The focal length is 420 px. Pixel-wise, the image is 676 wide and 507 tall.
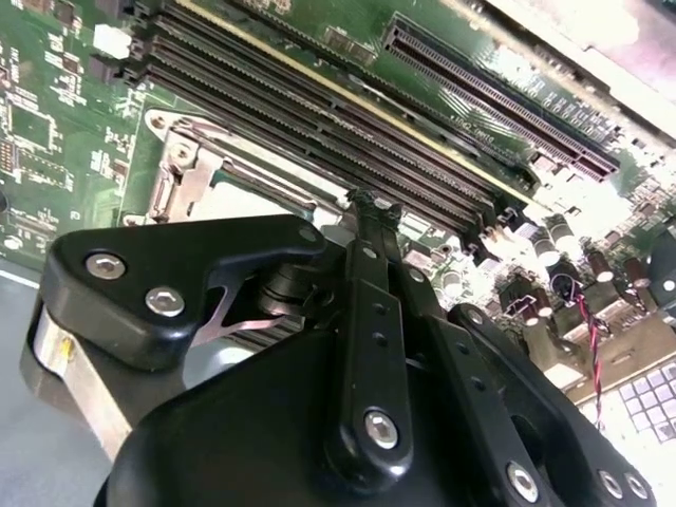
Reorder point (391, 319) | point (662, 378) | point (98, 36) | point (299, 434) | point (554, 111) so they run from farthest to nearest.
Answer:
point (662, 378)
point (554, 111)
point (98, 36)
point (391, 319)
point (299, 434)

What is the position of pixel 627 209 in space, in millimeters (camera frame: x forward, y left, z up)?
(160, -113, 16)

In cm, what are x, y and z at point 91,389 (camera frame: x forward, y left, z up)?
(6.9, 4.1, -2.3)

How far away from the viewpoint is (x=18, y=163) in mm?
173

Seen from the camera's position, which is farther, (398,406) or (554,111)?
(554,111)

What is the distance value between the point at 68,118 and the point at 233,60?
7.4cm

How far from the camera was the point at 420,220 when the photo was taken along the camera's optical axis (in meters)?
0.174

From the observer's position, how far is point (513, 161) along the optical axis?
14.9cm

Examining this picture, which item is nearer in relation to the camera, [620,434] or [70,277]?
[70,277]

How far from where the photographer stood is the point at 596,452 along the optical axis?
0.082 m

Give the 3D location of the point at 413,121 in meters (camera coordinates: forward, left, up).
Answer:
(0.123, -0.023, 0.038)

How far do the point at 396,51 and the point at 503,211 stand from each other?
67mm

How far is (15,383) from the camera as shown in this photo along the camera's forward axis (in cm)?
18.5

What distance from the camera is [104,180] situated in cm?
17.5

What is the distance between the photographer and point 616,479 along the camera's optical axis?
7.7cm

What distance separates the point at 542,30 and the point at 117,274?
0.078 m

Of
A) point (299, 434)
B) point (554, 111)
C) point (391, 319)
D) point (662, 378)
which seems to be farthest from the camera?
point (662, 378)

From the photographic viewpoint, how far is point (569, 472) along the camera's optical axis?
7.9 centimetres

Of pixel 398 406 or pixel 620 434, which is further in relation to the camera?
pixel 620 434

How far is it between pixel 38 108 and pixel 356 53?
0.121m

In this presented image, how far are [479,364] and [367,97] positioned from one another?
0.075 metres

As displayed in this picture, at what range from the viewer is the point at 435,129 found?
0.127 m

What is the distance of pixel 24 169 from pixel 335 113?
13.6cm
